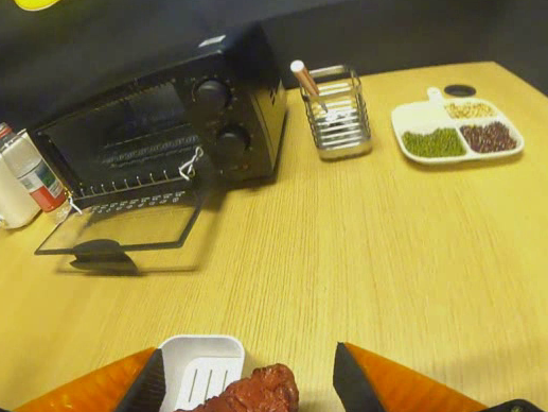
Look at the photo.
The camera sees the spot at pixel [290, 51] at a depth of 59.6 centimeters.
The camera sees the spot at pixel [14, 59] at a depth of 62.3 centimeters.
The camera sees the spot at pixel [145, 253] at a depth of 37.4 centimeters.
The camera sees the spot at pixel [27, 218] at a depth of 56.7 centimeters.
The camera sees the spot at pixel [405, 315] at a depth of 21.8 centimeters.
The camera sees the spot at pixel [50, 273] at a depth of 40.6 centimeters.
